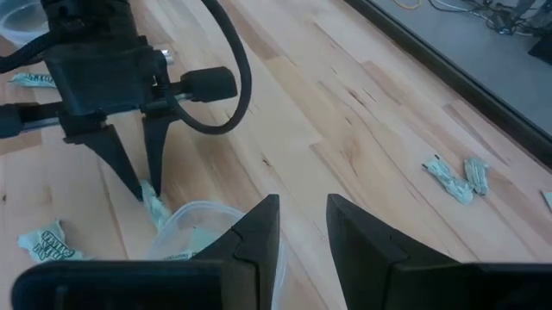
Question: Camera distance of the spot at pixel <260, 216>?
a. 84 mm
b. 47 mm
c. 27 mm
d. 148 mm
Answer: a.

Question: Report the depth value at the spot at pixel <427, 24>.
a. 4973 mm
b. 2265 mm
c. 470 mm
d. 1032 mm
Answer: b.

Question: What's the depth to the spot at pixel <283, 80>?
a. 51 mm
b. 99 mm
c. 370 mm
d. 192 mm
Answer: c.

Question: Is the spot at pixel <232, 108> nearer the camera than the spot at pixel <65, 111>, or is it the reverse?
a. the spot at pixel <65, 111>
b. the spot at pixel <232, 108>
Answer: a.

